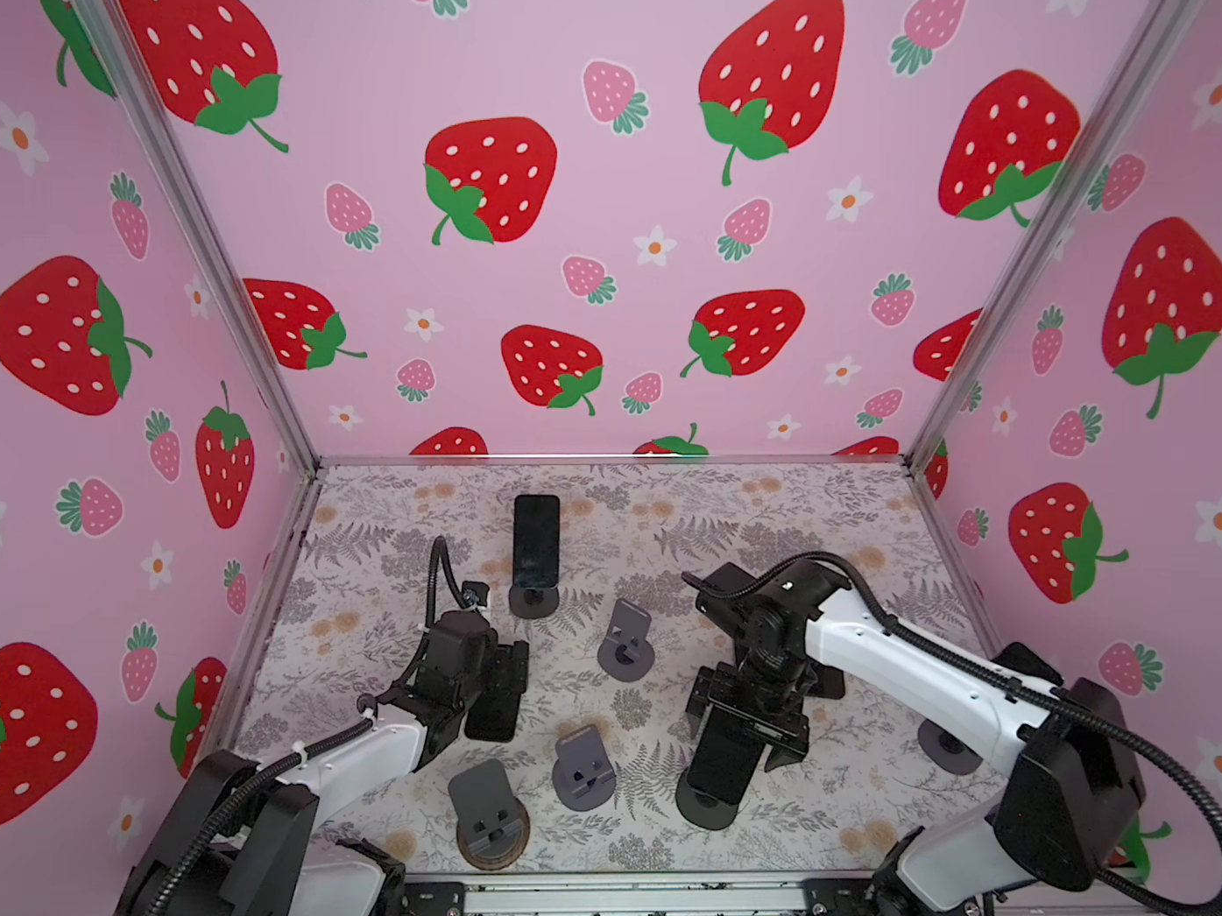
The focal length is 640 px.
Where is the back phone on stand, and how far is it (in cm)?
(536, 518), 99.1 cm
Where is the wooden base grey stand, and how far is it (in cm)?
(494, 827), 76.0 cm
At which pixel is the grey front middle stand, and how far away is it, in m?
(583, 777), 0.807 m
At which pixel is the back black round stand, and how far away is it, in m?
(526, 601), 1.033 m
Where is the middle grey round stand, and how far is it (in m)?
(626, 653), 0.914 m
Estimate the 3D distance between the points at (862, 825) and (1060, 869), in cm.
40.4
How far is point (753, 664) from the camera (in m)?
0.664
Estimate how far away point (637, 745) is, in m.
0.886
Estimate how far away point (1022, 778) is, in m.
0.431
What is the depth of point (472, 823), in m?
0.756
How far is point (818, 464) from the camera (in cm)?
123.5
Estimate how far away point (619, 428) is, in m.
1.222
